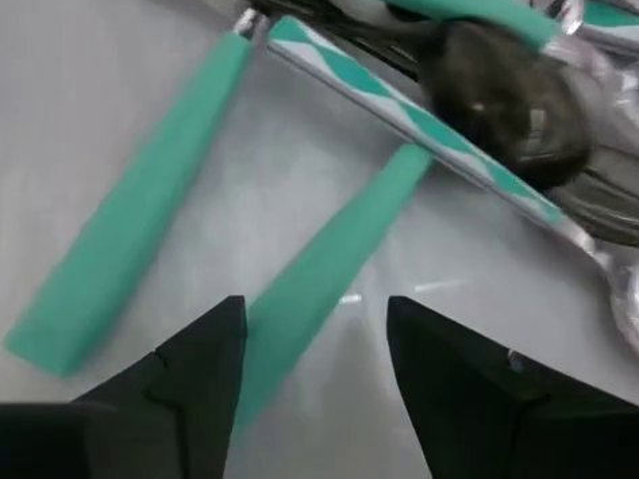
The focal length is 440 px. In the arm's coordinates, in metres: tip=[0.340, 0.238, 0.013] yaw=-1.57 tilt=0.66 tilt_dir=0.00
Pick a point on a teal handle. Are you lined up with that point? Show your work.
Teal handle: at (326, 284)
Spot straight below the gripper: (313, 313)
Offset right in the picture ≈ 0.003 m
Offset up in the picture ≈ 0.007 m
Picture right, in the arm's axes = (cos(yaw), sin(yaw)) = (cos(-1.57), sin(-1.57)) = (0.001, -1.000)
Picture up, in the arm's axes = (-sin(yaw), cos(yaw)) = (1.000, 0.001)
Move = offset right × picture right + offset up × picture up = 0.003 × (0.001, -1.000) + 0.007 × (1.000, 0.001) = (0.007, -0.003) m
New position = tip + move = (0.340, 0.238) + (0.007, -0.003) = (0.347, 0.235) m
Distance to move = √(0.007² + (-0.003)²) = 0.008 m
Lined up (within 0.02 m)? 0.008 < 0.02, so yes
